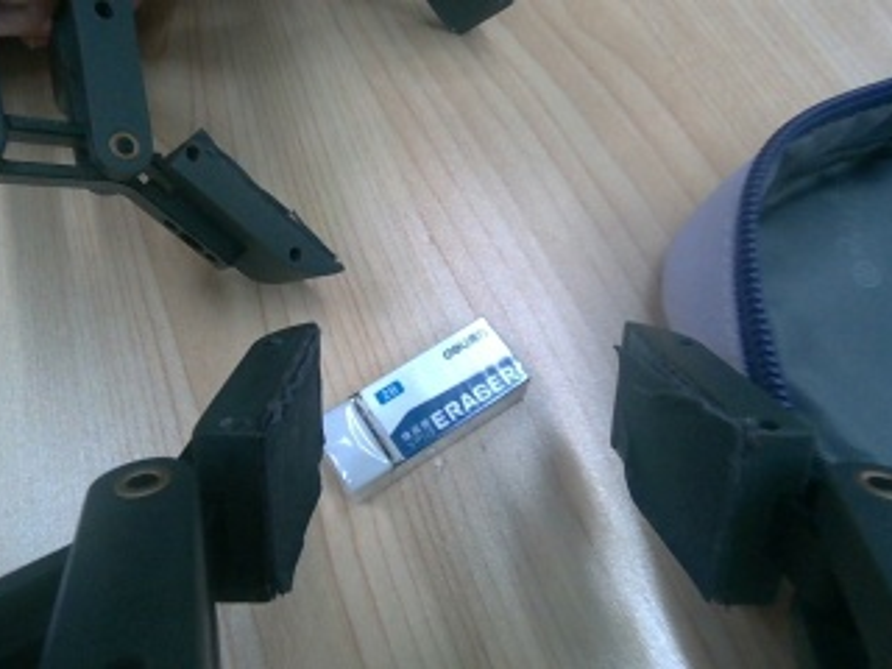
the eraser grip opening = 18 mm
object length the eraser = 42 mm
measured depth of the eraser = 122 mm
